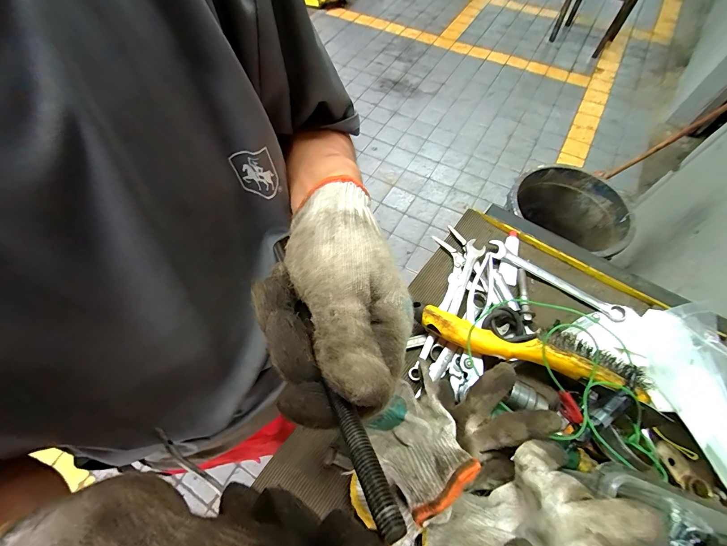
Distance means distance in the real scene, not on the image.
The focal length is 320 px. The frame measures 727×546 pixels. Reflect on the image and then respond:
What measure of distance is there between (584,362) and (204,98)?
418 millimetres

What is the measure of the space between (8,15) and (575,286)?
55.0 centimetres

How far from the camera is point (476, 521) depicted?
27.8cm

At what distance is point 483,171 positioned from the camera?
192.4cm

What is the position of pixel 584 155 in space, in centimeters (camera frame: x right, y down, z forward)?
(131.4, -69.6, 189.2)

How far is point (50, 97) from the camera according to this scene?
0.136 metres

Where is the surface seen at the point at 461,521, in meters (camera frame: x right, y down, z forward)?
(0.087, 0.219, 0.281)

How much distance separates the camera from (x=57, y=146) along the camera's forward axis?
14.5cm

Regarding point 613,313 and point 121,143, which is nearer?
point 121,143

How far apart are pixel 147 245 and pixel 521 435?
1.119 feet

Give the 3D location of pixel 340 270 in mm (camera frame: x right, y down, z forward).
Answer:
(-12, -2, 165)

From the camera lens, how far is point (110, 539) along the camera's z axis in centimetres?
9.3

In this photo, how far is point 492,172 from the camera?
1.943 meters

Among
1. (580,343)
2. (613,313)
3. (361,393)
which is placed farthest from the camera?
(613,313)

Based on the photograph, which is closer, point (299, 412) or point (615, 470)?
point (299, 412)

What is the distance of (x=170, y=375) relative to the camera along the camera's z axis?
0.281 meters

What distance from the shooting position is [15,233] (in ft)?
0.492

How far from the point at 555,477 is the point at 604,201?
1328 millimetres

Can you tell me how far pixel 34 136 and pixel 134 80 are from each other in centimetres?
5.2

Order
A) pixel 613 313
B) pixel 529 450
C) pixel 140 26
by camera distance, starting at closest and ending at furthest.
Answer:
pixel 140 26, pixel 529 450, pixel 613 313

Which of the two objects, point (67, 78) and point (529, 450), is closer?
point (67, 78)

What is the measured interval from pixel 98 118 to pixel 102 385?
0.190 meters

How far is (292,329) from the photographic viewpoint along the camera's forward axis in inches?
6.53
